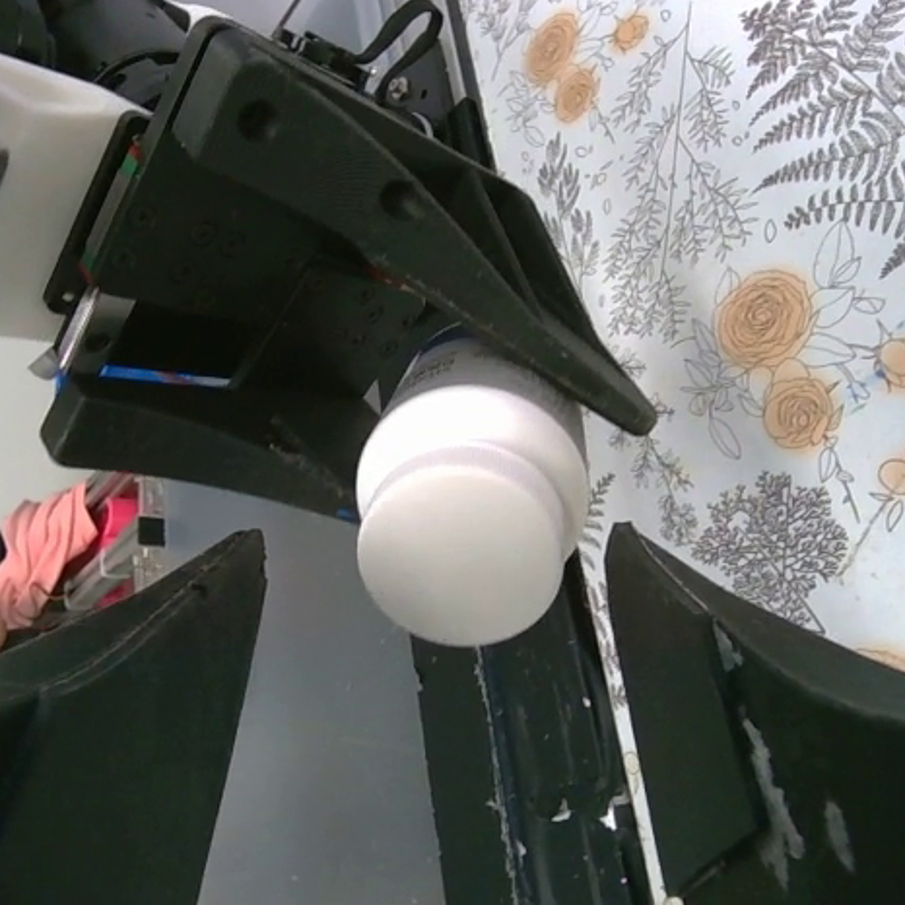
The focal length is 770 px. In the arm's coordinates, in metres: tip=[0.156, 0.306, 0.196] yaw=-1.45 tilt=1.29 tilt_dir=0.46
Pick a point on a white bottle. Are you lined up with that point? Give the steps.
White bottle: pixel (470, 476)
Where the gripper would land if lowered straight down: (436, 545)
Gap right in the picture ≈ 0.017 m
Gap up in the picture ≈ 0.010 m
Picture right, in the arm's axes = (cos(yaw), sin(yaw)) = (cos(-1.45), sin(-1.45)) = (0.121, -0.993)
Picture up, in the arm's axes = (-sin(yaw), cos(yaw)) = (0.993, 0.121)
Move = gap right * picture right + gap up * picture up = 0.017 * (0.121, -0.993) + 0.010 * (0.993, 0.121) = (0.012, -0.016) m
Target = tip + move = (0.156, 0.306) + (0.012, -0.016) = (0.168, 0.290) m
Length of the move = sqrt(0.012^2 + (-0.016)^2) = 0.02000 m
Lined up (within 0.02 m)? 0.02000 >= 0.02, so no
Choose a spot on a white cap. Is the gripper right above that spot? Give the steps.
White cap: pixel (463, 544)
Where the gripper would land if lowered straight down: (436, 545)
Gap right in the picture ≈ 0.011 m
Gap up in the picture ≈ 0.000 m
Picture right, in the arm's axes = (cos(yaw), sin(yaw)) = (cos(-1.45), sin(-1.45)) = (0.121, -0.993)
Picture up, in the arm's axes = (-sin(yaw), cos(yaw)) = (0.993, 0.121)
Move = gap right * picture right + gap up * picture up = 0.011 * (0.121, -0.993) + 0.000 * (0.993, 0.121) = (0.001, -0.011) m
Target = tip + move = (0.156, 0.306) + (0.001, -0.011) = (0.157, 0.295) m
Length of the move = sqrt(0.001^2 + (-0.011)^2) = 0.011 m
Lined up (within 0.02 m)? 0.011 < 0.02, so yes
